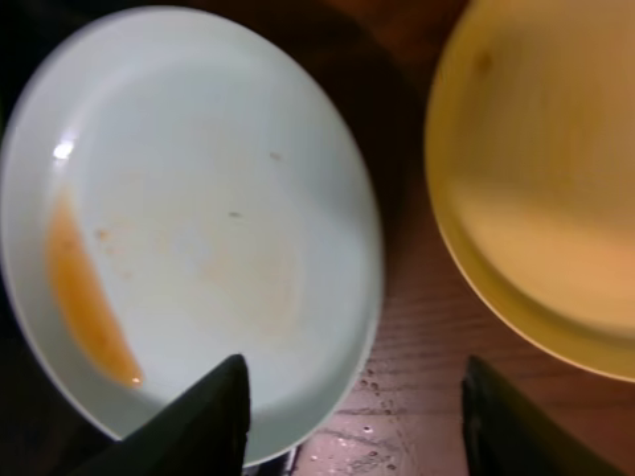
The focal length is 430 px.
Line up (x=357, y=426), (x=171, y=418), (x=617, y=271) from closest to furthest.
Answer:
(x=171, y=418) → (x=617, y=271) → (x=357, y=426)

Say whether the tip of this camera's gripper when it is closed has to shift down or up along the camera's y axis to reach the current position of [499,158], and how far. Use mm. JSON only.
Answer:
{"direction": "up", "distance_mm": 69}

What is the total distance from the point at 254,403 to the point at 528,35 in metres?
0.206

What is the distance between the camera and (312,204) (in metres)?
0.195

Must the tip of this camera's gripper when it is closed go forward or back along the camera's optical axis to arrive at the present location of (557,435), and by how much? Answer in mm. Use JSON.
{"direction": "back", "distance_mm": 35}

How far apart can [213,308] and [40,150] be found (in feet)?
0.375

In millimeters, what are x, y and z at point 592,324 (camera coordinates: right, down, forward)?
(116, 37, 172)

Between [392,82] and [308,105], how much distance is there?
0.038 m

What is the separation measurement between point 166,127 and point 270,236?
7.1 cm

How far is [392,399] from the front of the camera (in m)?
0.198

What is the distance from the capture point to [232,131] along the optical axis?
0.648 feet

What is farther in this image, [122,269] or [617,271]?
[122,269]

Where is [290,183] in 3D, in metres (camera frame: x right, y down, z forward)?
(-0.012, -0.025, 0.196)

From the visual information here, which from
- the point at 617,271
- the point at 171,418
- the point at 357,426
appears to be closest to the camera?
the point at 171,418

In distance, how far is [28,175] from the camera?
0.219 m

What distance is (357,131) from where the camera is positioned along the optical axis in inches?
7.54

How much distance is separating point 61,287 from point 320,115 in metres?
0.159

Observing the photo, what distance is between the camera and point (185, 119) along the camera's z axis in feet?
0.664

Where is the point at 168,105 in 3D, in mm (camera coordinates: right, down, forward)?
(-68, -62, 203)

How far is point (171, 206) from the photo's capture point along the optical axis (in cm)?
21.2

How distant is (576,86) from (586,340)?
0.346ft

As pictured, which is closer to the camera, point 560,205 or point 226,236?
point 560,205

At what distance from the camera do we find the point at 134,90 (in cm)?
20.7

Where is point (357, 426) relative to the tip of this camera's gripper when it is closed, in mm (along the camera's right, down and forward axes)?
(12, 55, 108)

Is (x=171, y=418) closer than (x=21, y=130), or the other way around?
(x=171, y=418)

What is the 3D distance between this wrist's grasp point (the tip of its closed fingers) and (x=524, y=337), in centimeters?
10.5

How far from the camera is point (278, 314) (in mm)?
204
